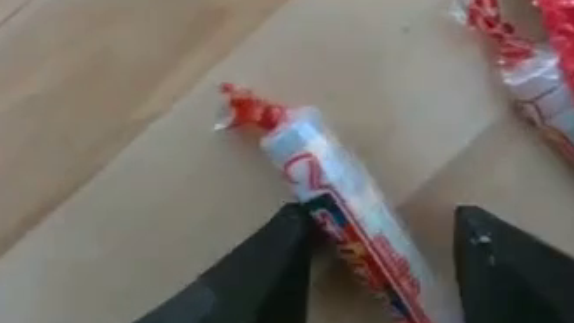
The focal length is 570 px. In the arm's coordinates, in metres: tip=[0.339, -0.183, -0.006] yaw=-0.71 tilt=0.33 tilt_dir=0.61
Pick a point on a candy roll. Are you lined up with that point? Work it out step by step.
Candy roll: pixel (362, 255)
Spot straight below the gripper: (383, 229)
Offset right in the image ~ -0.006 m
Offset up in the image ~ -0.002 m
Image right, in the arm's axes = (cos(yaw), sin(yaw)) = (cos(-0.71), sin(-0.71)) = (0.758, -0.652)
Image up, in the arm's axes = (-sin(yaw), cos(yaw)) = (0.652, 0.758)
Move = offset right * image right + offset up * image up = -0.006 * (0.758, -0.652) + (-0.002) * (0.652, 0.758) = (-0.006, 0.002) m
Target = tip + move = (0.339, -0.183) + (-0.006, 0.002) = (0.333, -0.181) m
Length of the move = sqrt((-0.006)**2 + 0.002**2) = 0.006 m
Lined up (within 0.02 m)? 0.006 < 0.02, so yes
